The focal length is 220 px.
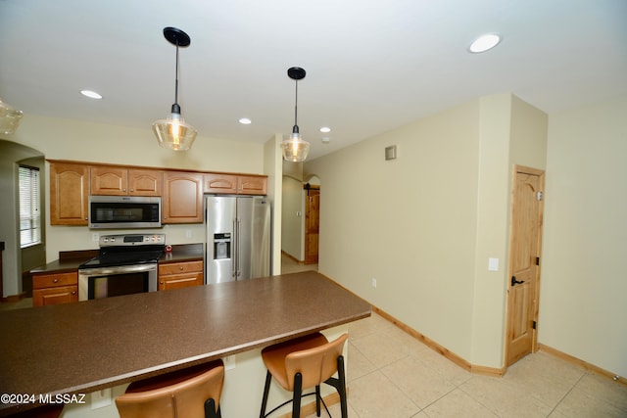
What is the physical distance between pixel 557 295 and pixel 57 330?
4.29m

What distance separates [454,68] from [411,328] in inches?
113

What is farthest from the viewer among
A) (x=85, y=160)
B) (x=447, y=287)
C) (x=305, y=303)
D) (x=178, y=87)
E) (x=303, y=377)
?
(x=85, y=160)

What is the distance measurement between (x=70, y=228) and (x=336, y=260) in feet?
13.5

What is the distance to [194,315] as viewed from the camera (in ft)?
4.61

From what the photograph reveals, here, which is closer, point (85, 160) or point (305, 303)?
point (305, 303)

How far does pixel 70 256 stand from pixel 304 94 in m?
3.70

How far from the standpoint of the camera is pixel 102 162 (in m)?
3.09

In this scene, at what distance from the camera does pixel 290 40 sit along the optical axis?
1.44m

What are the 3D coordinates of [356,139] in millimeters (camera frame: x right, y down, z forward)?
(712, -1161, 3691)

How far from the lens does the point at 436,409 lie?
1811 mm

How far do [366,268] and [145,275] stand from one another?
311 cm

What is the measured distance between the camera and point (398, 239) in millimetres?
3070

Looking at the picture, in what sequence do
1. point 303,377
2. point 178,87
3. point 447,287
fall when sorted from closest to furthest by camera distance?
1. point 303,377
2. point 178,87
3. point 447,287

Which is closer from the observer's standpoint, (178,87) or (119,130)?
(178,87)

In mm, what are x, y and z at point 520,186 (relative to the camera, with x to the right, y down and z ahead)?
(2109, -229, 2250)

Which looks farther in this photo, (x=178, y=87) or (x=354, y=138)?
(x=354, y=138)

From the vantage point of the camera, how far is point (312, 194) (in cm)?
620

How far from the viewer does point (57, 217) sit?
106 inches

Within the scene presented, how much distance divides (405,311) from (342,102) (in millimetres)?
2731

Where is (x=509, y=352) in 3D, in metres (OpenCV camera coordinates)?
(2.03, 1.49, 2.28)

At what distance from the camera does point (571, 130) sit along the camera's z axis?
2.34m

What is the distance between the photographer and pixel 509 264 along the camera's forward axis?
7.07ft
